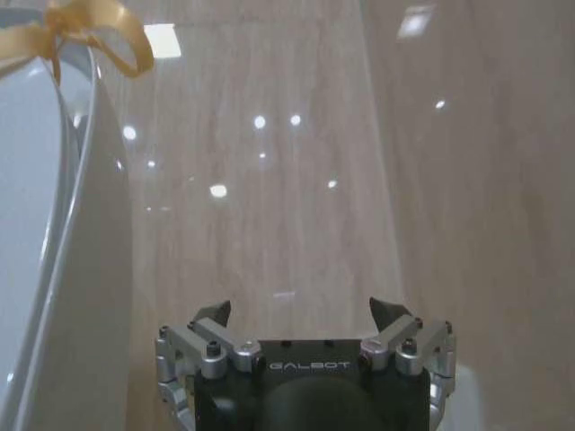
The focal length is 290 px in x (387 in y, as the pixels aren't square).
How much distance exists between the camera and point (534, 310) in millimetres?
226

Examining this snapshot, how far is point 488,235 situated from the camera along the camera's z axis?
0.270 m

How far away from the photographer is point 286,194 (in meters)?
0.489

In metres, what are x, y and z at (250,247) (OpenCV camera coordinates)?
(-0.068, 0.029, 0.463)

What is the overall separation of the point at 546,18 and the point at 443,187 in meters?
0.154

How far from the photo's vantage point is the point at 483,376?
11.29 inches

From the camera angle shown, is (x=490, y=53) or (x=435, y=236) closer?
(x=490, y=53)

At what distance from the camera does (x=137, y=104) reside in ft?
1.720

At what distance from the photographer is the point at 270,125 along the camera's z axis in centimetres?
52.3

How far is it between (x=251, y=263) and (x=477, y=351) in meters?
0.304

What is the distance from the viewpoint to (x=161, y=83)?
53.7cm

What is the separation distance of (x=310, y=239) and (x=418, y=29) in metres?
0.266

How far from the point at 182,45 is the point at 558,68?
1.845 ft

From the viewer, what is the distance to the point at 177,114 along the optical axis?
522mm

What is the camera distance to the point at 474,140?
11.10 inches

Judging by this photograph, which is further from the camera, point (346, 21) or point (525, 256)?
point (346, 21)

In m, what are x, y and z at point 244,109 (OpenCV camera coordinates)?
(-0.087, -0.156, 0.530)

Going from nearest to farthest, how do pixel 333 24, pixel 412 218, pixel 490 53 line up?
1. pixel 490 53
2. pixel 412 218
3. pixel 333 24

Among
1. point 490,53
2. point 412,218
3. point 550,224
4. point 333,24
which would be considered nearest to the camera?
point 550,224

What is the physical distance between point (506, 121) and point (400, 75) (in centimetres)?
21.7

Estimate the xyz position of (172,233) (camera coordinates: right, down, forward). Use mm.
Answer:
(-192, 13, 464)

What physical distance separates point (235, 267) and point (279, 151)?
0.556 ft

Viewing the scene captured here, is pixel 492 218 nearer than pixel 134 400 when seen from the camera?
Yes
